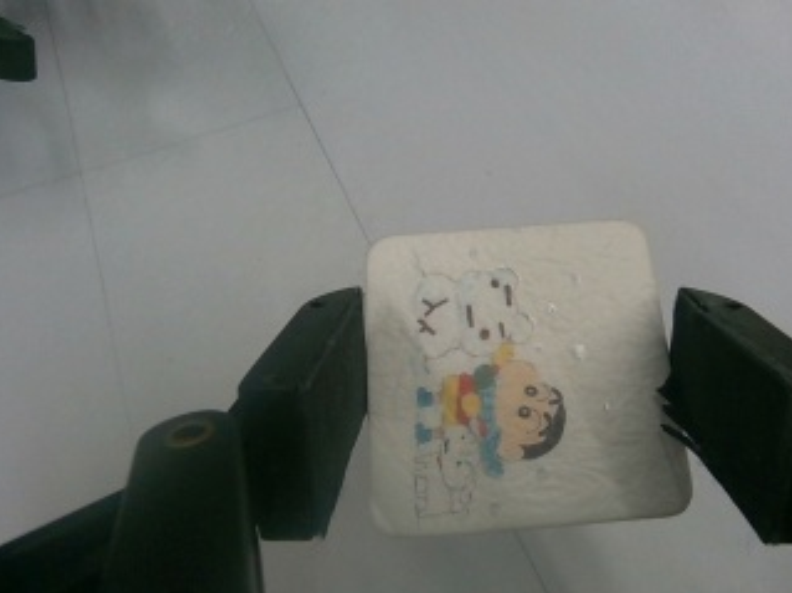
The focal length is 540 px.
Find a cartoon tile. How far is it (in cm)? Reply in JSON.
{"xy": [517, 331], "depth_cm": 8.7}
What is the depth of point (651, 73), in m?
0.252
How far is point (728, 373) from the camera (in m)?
0.075
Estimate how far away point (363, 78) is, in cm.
24.6
